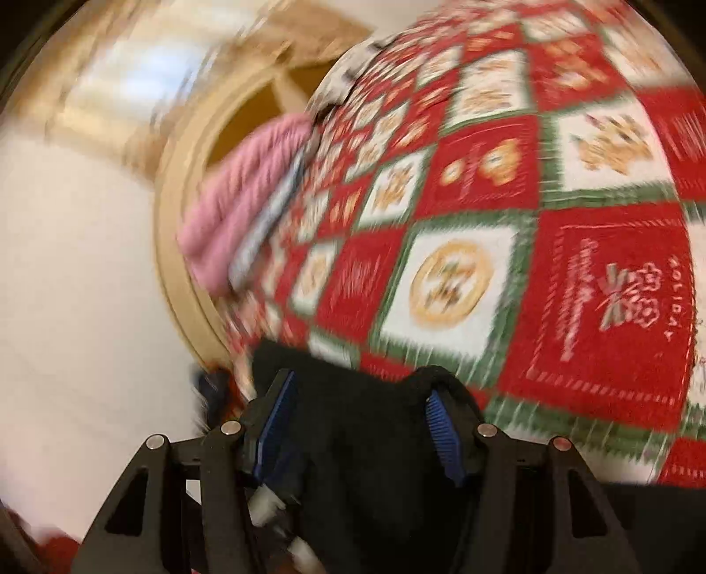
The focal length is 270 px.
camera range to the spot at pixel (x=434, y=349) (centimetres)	13
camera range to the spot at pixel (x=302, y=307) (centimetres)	29
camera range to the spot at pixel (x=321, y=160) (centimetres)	55
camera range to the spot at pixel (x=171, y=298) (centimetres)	85
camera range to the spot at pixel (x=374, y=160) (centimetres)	30
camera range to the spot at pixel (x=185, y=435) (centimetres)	93
